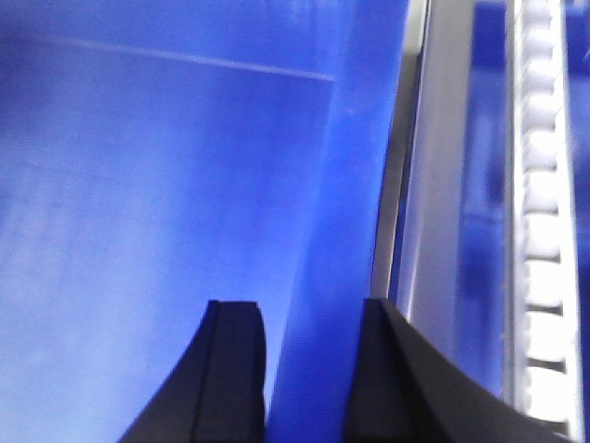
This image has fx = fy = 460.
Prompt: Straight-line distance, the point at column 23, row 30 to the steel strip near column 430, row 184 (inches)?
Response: 11.6

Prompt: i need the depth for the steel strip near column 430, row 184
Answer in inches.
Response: 11.7

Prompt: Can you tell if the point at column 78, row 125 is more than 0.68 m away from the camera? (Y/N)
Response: N

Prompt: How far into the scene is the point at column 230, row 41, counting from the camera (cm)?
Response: 28.1

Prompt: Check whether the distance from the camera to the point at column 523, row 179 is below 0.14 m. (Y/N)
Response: N

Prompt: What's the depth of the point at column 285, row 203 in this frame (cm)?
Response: 28.4

